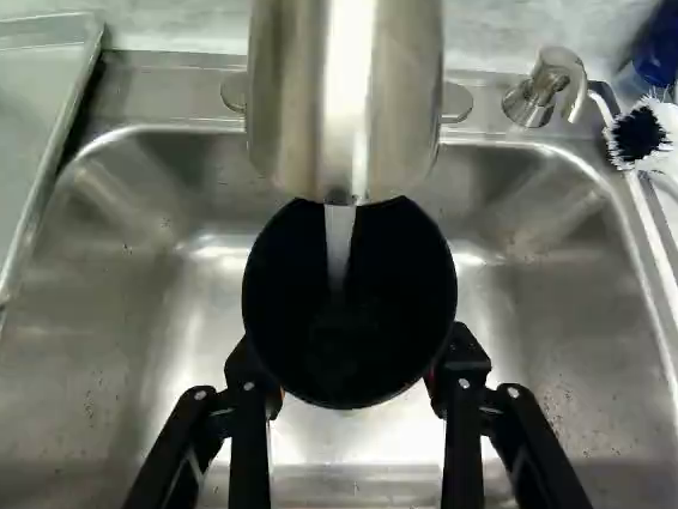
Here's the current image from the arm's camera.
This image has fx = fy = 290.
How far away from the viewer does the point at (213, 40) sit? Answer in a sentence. The camera is 32.6 cm from the point at (213, 40).
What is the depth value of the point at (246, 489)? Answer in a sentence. It's 8.8 cm away.
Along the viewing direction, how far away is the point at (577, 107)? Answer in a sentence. Its depth is about 22.0 cm.
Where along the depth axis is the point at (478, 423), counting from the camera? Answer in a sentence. It's 10.4 cm away.
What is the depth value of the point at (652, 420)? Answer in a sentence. I'd say 22.2 cm.
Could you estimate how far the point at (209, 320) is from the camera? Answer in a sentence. I'd say 41.3 cm.
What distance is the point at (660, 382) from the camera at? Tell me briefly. 21.9 cm or so.
